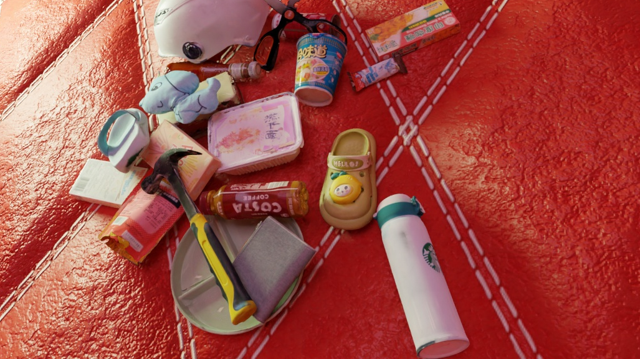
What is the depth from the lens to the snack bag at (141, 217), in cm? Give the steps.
Edges: (169, 184), (113, 250)
Real size across the line of sight ≈ 15.6 cm
Size in the image = √((169 - 113)² + (250 - 184)²) = 87 px
Focal length ≈ 570 px
Distance = focal length × real size / size in the image = 570 × 15.6 / 87 = 102.2 cm
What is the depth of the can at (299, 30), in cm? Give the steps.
Edges: (271, 26), (342, 25)
Real size across the line of sight ≈ 14.3 cm
Size in the image = √((342 - 271)² + (26 - 25)²) = 71 px
Distance = focal length × real size / size in the image = 570 × 14.3 / 71 = 114.8 cm
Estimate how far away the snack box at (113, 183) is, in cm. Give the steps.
Edges: (69, 193), (147, 169)
Real size across the line of sight ≈ 16.0 cm
Size in the image = √((147 - 69)² + (193 - 169)²) = 82 px
Distance = focal length × real size / size in the image = 570 × 16.0 / 82 = 111.2 cm
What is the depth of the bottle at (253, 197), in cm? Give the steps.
Edges: (197, 204), (308, 197)
Real size across the line of sight ≈ 17.9 cm
Size in the image = √((308 - 197)² + (204 - 197)²) = 111 px
Distance = focal length × real size / size in the image = 570 × 17.9 / 111 = 91.9 cm
